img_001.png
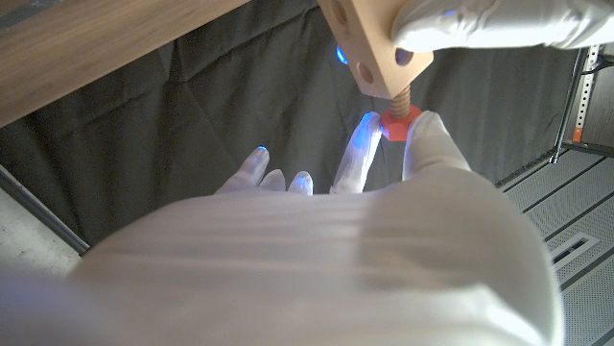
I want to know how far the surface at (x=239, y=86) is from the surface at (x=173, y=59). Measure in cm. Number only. 12.1
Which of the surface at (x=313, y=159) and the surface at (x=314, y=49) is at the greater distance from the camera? surface at (x=313, y=159)
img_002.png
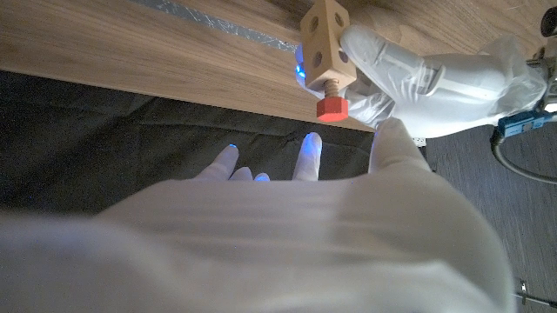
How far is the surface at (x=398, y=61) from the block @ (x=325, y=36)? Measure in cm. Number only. 5.4
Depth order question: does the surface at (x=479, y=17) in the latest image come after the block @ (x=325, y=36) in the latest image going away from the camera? yes
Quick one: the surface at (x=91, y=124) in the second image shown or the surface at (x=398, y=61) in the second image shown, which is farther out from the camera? surface at (x=91, y=124) in the second image shown
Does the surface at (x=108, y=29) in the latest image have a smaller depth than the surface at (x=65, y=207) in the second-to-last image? yes
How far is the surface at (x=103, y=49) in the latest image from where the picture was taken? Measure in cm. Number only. 29.0
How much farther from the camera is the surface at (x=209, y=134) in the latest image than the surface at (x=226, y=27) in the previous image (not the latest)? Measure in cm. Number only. 8.4
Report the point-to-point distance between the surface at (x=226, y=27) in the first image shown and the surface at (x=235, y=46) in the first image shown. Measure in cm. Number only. 3.1
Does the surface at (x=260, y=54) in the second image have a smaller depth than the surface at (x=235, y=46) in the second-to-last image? yes
